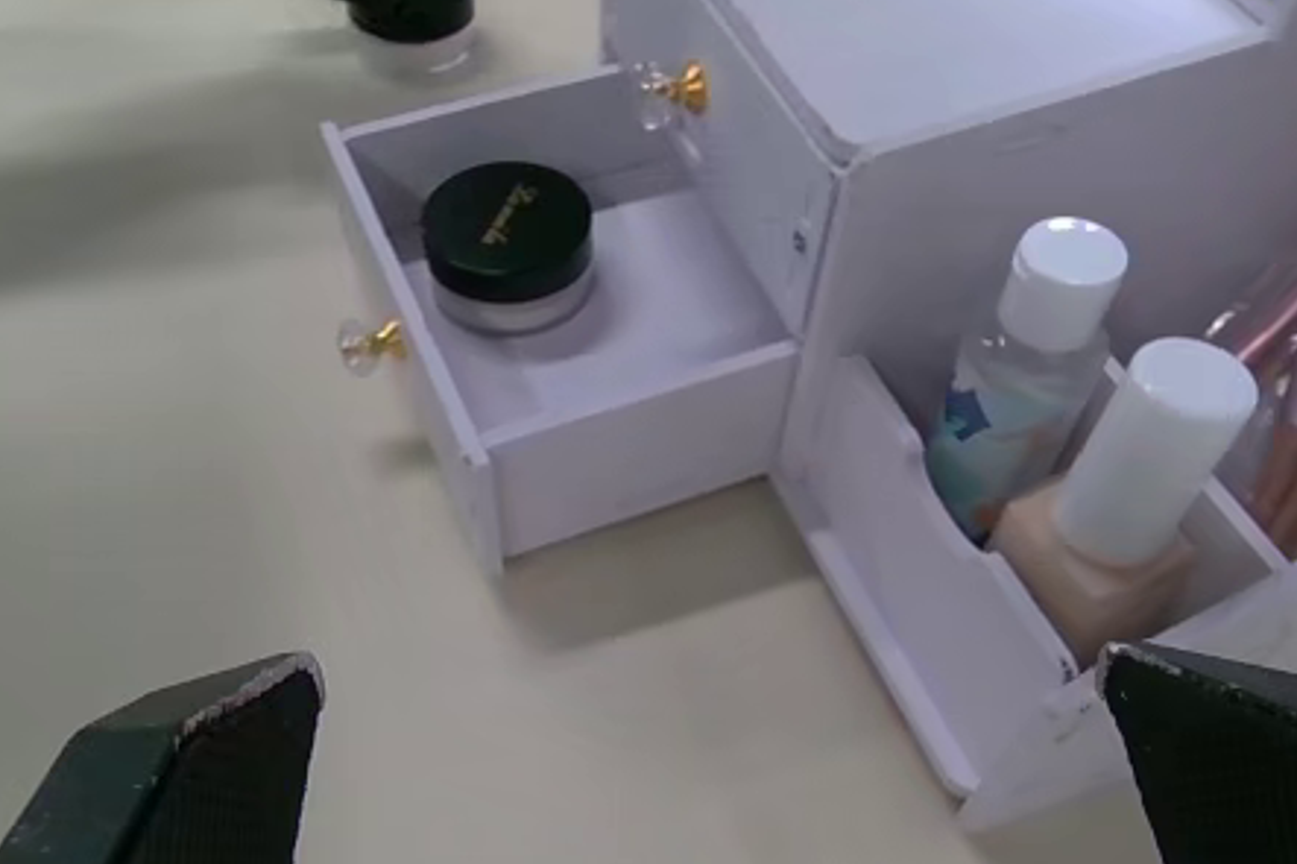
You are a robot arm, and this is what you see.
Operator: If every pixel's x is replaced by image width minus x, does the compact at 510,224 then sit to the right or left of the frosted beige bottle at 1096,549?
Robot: right
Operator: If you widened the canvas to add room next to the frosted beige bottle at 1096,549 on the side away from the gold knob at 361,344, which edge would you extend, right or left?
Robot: right
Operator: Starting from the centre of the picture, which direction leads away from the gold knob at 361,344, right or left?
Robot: right
